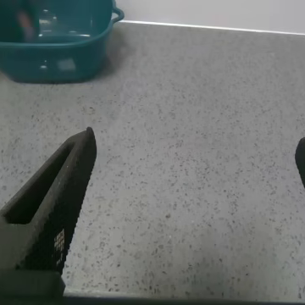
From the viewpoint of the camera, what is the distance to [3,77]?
1.518 feet

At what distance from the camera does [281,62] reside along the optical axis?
48.8cm

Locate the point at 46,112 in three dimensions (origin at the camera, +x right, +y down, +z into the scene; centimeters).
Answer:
(-14.7, -5.5, 39.8)

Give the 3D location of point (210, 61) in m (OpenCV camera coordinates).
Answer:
(0.105, -0.164, 0.490)

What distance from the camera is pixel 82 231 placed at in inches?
10.70

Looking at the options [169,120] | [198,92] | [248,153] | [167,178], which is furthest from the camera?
[198,92]

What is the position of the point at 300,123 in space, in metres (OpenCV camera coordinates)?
(0.210, -0.042, 0.376)

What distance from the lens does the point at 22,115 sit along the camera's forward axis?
1.294 feet

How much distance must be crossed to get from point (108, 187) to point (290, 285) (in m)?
0.202

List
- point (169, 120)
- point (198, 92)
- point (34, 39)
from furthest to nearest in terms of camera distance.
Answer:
point (34, 39), point (198, 92), point (169, 120)

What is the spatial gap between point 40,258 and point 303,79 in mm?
501

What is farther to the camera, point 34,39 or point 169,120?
point 34,39

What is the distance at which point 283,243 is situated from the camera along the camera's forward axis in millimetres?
257

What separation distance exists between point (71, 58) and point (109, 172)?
18.3 cm

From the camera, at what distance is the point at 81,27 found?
531 mm

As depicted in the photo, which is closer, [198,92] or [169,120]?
[169,120]

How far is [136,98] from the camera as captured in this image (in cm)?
41.8

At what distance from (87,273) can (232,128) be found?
9.91 inches

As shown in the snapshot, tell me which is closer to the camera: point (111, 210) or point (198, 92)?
point (111, 210)

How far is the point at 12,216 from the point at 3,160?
0.292m

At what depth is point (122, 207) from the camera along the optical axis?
0.951 feet

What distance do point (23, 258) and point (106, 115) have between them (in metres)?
0.337

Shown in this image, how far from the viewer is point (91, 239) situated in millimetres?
266
